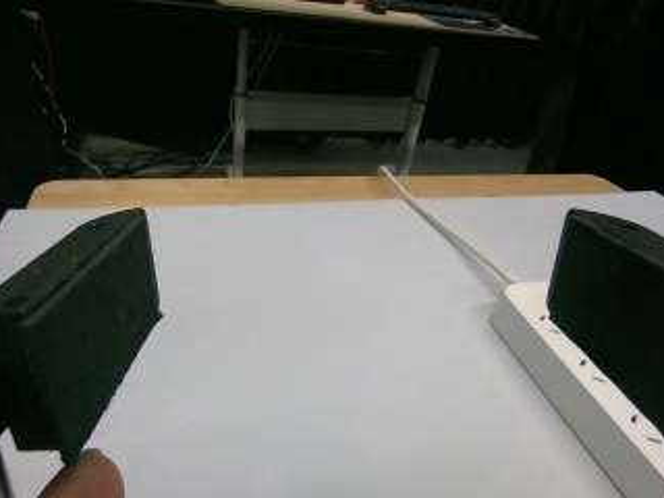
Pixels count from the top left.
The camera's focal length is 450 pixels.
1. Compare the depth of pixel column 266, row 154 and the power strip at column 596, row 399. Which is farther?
Pixel column 266, row 154.
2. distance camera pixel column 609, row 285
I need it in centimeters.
About 8.4cm.
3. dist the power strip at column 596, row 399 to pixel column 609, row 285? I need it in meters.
About 0.236m.
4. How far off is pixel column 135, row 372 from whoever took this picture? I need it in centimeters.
About 27.8cm.
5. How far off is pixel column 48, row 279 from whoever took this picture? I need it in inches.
About 2.7in.
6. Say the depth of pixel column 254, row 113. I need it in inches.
About 72.9in.
